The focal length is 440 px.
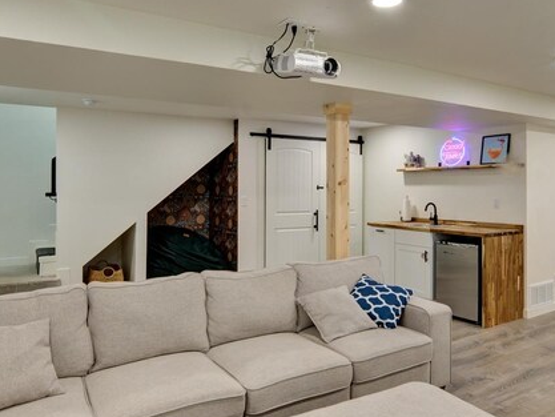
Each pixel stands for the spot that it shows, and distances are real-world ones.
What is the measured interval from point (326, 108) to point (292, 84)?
817mm

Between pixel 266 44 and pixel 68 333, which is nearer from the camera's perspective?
pixel 68 333

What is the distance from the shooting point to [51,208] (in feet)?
19.2

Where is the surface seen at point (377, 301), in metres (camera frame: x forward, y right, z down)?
(2.94, 0.67, 0.62)

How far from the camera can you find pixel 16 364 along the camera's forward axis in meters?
1.93

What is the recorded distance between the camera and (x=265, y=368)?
2.28 meters

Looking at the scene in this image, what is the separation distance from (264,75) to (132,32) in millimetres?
816

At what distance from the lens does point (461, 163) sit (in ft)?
17.3

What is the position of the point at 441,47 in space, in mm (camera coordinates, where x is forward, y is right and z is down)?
(2959, 1119, -1100)

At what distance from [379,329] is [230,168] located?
3.65 meters

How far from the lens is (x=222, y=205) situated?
618cm

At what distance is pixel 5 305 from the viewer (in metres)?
2.17

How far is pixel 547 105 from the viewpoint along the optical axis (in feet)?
14.4

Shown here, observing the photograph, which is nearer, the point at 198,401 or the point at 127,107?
the point at 198,401

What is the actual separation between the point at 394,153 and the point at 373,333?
4.04 meters

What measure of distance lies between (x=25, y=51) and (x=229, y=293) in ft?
5.64

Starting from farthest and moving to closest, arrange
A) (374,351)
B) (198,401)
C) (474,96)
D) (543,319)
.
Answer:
(543,319) > (474,96) > (374,351) > (198,401)

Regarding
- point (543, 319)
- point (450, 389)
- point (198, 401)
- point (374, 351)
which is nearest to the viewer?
point (198, 401)

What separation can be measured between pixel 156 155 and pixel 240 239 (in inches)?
58.8

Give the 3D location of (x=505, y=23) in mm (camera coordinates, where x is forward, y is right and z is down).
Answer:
(2508, 1325, -1077)

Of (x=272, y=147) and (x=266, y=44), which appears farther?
(x=272, y=147)

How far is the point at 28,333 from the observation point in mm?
2053

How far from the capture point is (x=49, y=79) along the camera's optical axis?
288 centimetres
